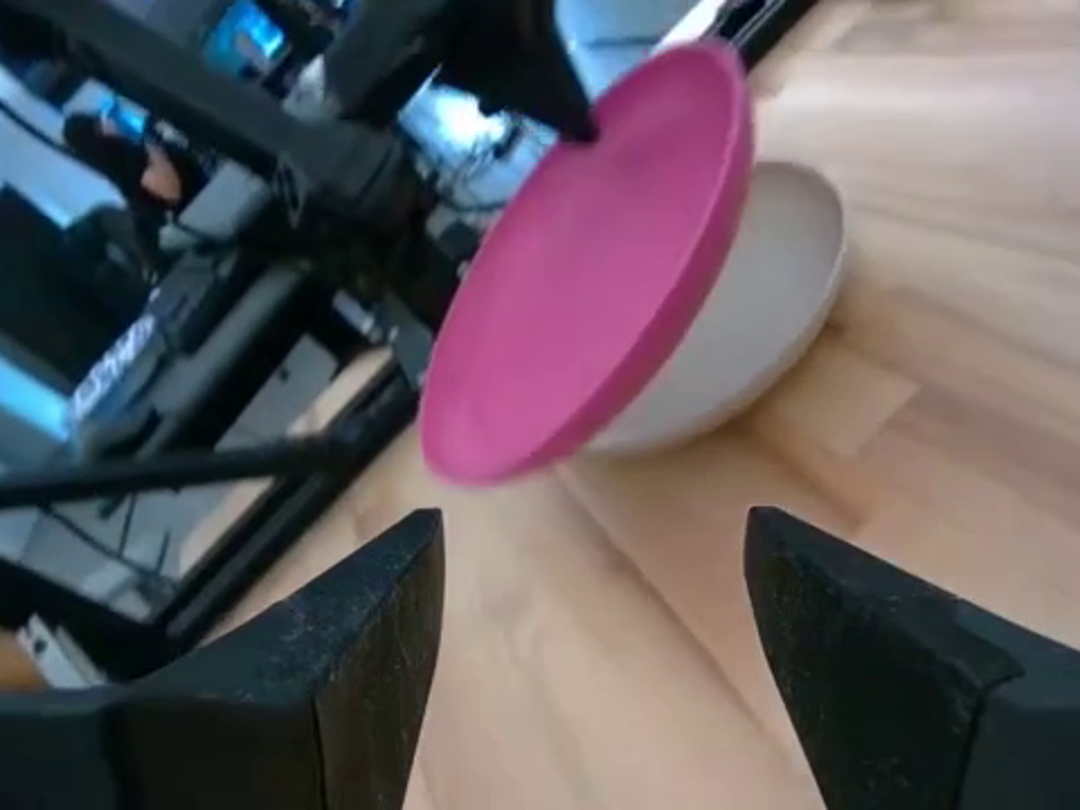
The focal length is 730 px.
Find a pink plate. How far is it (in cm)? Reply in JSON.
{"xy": [613, 235], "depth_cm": 31.4}
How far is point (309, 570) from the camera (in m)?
0.516
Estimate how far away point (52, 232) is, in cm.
402.3
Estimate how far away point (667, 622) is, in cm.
29.6
